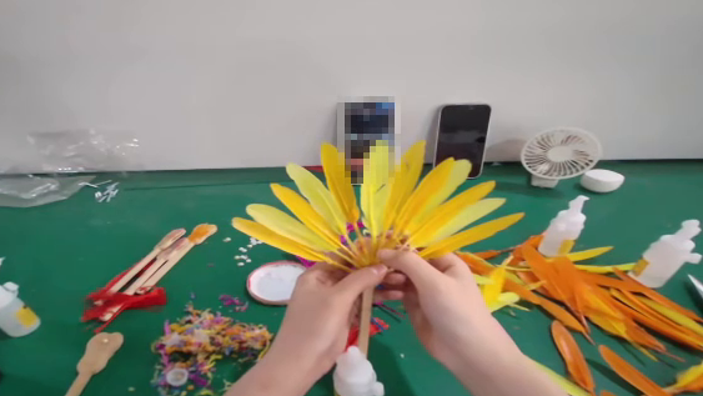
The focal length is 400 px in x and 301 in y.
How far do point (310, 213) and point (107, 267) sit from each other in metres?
0.34

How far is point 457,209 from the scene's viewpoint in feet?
0.95

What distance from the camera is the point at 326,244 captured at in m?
0.29

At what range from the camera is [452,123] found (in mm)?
644

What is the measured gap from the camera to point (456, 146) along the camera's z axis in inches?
25.85

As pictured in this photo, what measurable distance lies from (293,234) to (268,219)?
0.93 inches

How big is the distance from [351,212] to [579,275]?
287 mm

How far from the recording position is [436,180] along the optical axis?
28.1 centimetres

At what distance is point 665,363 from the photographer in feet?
1.17

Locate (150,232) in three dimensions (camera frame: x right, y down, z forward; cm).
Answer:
(-28.5, 6.5, 53.8)

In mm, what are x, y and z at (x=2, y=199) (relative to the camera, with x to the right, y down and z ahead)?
(-600, 1, 621)

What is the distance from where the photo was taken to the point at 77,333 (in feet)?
1.19

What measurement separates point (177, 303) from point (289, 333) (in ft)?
0.67

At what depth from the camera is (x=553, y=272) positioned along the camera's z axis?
43.9 cm

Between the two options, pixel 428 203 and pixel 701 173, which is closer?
pixel 428 203

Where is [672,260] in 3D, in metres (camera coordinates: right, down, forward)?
(0.301, 0.079, 0.424)

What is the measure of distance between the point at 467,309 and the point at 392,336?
14.0cm

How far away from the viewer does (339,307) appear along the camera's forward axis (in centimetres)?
26.2

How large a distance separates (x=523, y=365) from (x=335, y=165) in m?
0.19

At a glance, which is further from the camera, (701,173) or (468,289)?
(701,173)
